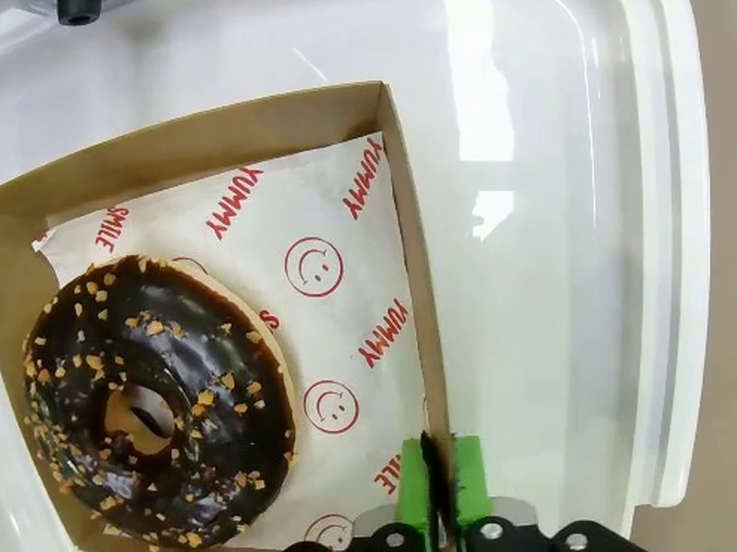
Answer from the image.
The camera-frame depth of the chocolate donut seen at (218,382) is 140 mm.
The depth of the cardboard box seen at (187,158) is 149 mm.
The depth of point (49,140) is 161 mm.
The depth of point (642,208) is 129 mm.
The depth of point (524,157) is 144 mm.
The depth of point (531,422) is 158 mm.
